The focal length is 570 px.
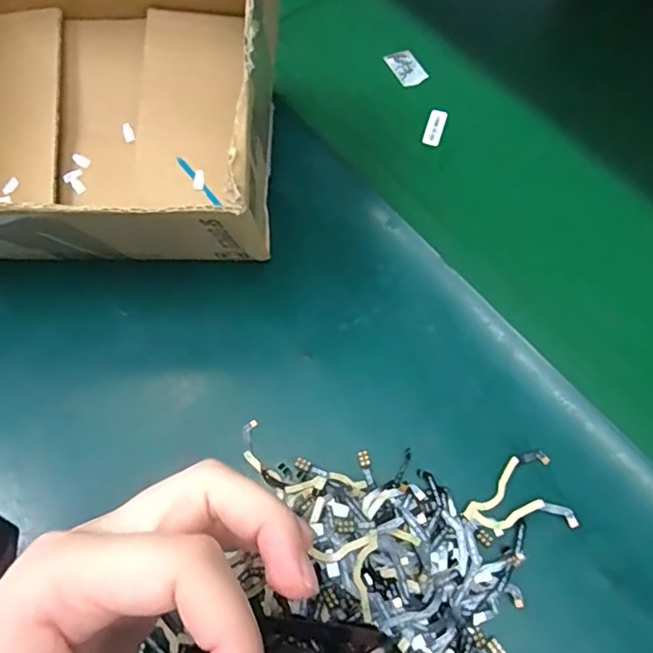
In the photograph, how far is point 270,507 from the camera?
17.0cm

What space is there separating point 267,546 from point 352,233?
0.656 feet

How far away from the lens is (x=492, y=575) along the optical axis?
0.803 ft

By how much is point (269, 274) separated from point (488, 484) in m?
0.159

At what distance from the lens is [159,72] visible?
32.2 cm

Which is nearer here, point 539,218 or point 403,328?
point 403,328

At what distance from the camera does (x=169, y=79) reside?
0.322 metres

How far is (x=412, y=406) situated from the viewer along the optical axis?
0.920 feet

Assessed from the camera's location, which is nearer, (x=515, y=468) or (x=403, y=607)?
(x=403, y=607)

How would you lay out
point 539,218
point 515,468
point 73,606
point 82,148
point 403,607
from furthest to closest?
point 539,218, point 82,148, point 515,468, point 403,607, point 73,606

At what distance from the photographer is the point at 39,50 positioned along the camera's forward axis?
1.055ft

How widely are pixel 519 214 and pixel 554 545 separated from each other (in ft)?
0.701

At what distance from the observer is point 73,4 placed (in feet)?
1.082

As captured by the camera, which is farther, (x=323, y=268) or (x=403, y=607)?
(x=323, y=268)

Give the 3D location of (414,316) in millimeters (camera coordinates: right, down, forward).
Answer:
(47, -5, 303)

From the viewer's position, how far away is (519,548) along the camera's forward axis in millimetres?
250

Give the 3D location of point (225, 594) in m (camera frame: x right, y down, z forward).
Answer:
(-0.026, 0.069, 0.145)

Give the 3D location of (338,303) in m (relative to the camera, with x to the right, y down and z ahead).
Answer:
(0.007, -0.013, 0.307)

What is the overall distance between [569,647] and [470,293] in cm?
16.8

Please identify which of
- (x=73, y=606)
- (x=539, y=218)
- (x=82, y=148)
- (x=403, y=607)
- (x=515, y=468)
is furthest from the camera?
(x=539, y=218)

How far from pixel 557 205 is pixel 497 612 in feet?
0.835

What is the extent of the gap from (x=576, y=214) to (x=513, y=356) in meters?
0.138

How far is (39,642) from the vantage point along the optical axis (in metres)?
0.140
